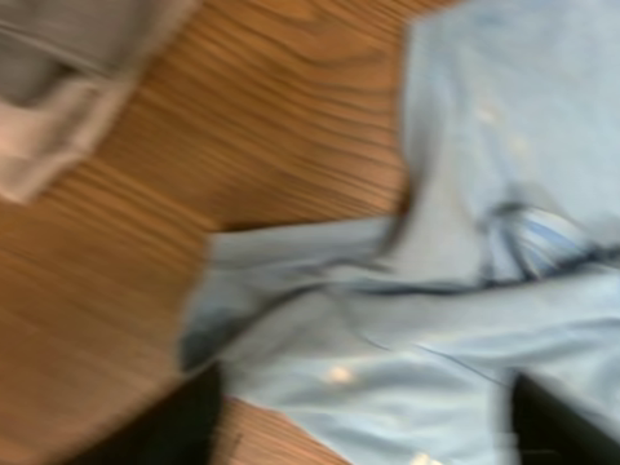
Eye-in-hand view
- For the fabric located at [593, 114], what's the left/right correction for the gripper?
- For the fabric located at [593, 114]: 12.8 centimeters to the right.
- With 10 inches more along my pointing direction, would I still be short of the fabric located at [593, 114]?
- no
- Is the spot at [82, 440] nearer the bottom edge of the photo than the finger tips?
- Yes.
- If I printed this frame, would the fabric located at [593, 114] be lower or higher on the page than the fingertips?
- In the frame, the fabric located at [593, 114] appears higher than the fingertips.
